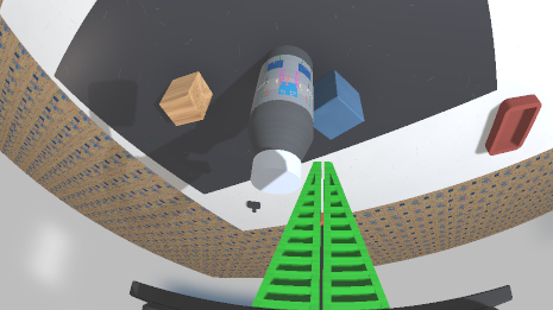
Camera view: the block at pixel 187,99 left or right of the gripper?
left

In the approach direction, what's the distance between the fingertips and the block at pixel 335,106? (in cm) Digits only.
9.7

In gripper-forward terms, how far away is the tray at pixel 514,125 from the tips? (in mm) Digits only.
145

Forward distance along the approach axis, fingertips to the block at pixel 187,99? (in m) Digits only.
0.094

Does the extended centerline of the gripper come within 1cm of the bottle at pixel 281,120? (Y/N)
N

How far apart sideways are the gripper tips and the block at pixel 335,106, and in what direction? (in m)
right: 0.011

